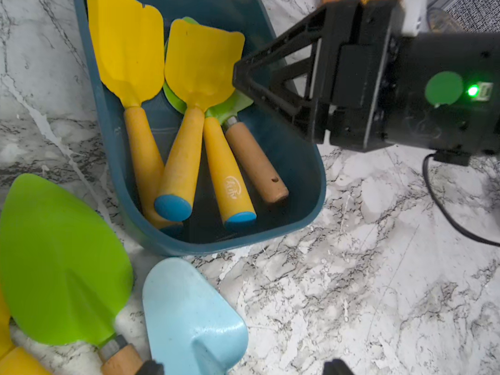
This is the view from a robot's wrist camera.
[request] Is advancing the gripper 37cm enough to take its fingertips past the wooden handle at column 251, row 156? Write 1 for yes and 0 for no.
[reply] 1
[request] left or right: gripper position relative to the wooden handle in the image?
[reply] left
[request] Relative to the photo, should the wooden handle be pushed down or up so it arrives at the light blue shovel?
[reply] down
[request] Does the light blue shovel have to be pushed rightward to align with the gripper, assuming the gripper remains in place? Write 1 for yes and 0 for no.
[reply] 1
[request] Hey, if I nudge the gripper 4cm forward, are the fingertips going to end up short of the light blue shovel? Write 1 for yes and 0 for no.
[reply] 1
